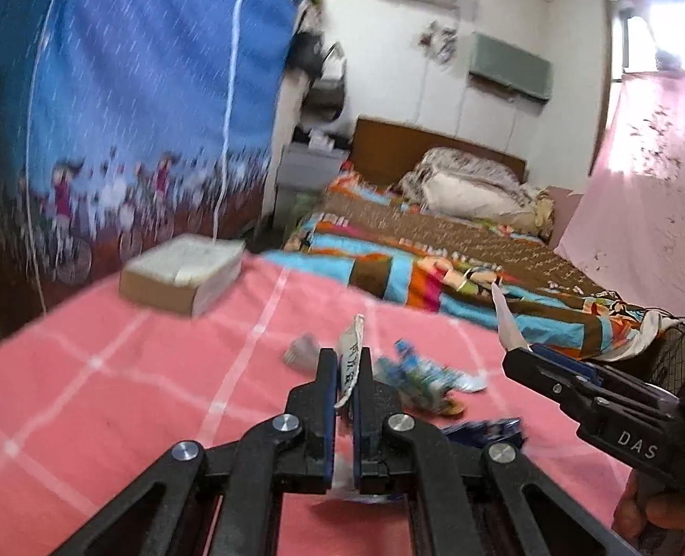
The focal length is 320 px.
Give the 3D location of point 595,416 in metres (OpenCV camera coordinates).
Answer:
(0.108, 0.059, 0.096)

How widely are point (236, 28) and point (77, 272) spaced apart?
976 mm

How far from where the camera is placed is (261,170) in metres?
1.581

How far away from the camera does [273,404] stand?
19.3 cm

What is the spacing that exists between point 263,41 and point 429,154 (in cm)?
132.0

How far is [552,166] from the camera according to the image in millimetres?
1948

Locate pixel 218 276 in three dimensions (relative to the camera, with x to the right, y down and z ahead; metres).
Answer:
(-0.121, -0.001, 0.301)

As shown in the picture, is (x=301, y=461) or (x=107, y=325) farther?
(x=107, y=325)

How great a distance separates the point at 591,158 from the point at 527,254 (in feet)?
2.936

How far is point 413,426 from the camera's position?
0.077 meters

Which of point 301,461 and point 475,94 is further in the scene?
point 475,94

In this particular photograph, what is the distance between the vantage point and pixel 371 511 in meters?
0.136

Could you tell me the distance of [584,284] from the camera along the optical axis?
110.0 cm

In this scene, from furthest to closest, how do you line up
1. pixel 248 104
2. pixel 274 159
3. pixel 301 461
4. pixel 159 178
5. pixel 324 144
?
pixel 324 144 → pixel 274 159 → pixel 248 104 → pixel 159 178 → pixel 301 461

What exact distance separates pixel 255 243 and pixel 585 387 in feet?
6.092

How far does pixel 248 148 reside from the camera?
4.342 feet

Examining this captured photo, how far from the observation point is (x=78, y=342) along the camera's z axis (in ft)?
0.614

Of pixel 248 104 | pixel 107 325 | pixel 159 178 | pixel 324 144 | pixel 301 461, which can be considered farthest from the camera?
pixel 324 144

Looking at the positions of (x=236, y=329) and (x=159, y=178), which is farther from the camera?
(x=159, y=178)

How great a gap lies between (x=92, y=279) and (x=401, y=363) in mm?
716

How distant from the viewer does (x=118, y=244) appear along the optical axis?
2.152 feet

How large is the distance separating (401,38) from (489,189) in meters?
1.454

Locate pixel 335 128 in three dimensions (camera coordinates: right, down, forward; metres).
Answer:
(-0.055, -1.197, 2.399)
